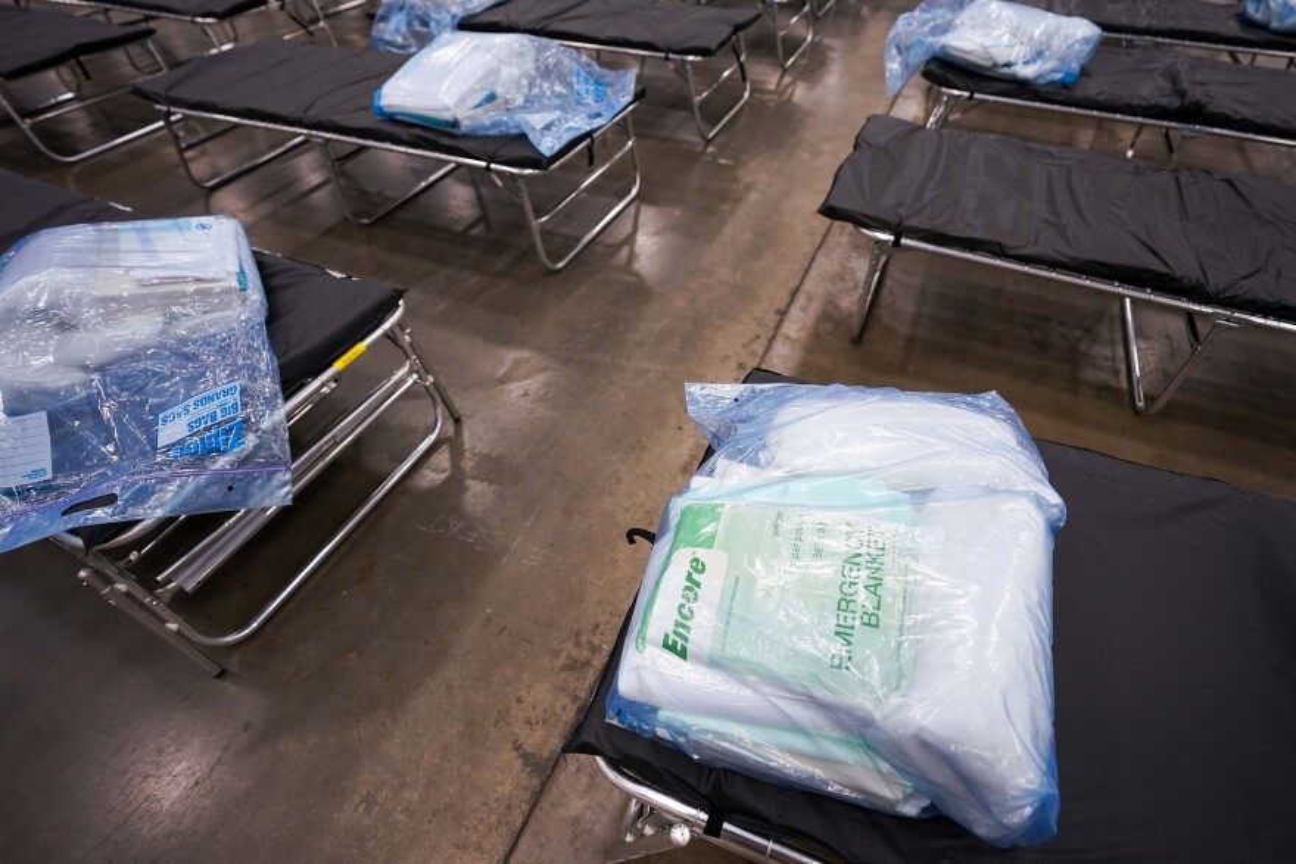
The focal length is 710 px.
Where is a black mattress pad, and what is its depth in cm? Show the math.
Position in the image: (326, 102)
Edge pixels: (140, 84), (578, 146)
Size in the image = sqrt((578 - 140)**2 + (146 - 84)**2) = 442 px
True size ~ 156.9 cm
Distance from the camera = focal length * true size / size in the image = 710 * 156.9 / 442 = 252.0 cm
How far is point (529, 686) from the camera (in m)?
1.621
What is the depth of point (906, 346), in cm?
221.4
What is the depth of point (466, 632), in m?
1.702
